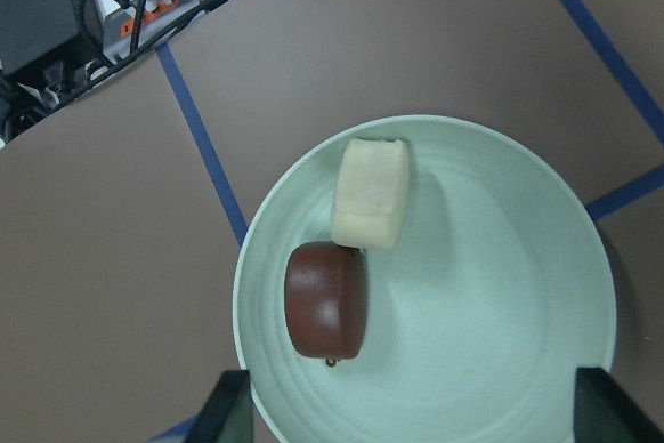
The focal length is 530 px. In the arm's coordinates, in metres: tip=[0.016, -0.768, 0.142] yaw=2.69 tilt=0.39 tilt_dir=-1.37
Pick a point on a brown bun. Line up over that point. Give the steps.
Brown bun: at (325, 299)
Where the gripper would land: (451, 344)
Offset right in the picture ≈ -0.057 m
Offset up in the picture ≈ 0.024 m
Picture right, in the arm's axes = (cos(yaw), sin(yaw)) = (cos(2.69), sin(2.69)) = (-0.900, 0.436)
Picture up, in the arm's axes = (-sin(yaw), cos(yaw)) = (-0.436, -0.900)
Move = offset right × picture right + offset up × picture up = -0.057 × (-0.900, 0.436) + 0.024 × (-0.436, -0.900) = (0.041, -0.046) m
New position = tip + move = (0.016, -0.768) + (0.041, -0.046) = (0.057, -0.814) m
Distance to move = √(0.041² + (-0.046)²) = 0.062 m
Lined up before moving (within 0.02 m)? 0.062 ≥ 0.02, so no
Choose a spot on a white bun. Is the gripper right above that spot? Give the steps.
White bun: at (372, 192)
Where the gripper would land: (451, 344)
Offset right in the picture ≈ -0.032 m
Offset up in the picture ≈ 0.078 m
Picture right, in the arm's axes = (cos(yaw), sin(yaw)) = (cos(2.69), sin(2.69)) = (-0.900, 0.436)
Picture up, in the arm's axes = (-sin(yaw), cos(yaw)) = (-0.436, -0.900)
Move = offset right × picture right + offset up × picture up = -0.032 × (-0.900, 0.436) + 0.078 × (-0.436, -0.900) = (-0.005, -0.084) m
New position = tip + move = (0.016, -0.768) + (-0.005, -0.084) = (0.011, -0.852) m
Distance to move = √((-0.005)² + (-0.084)²) = 0.084 m
Lined up (within 0.02 m)? 0.084 ≥ 0.02, so no
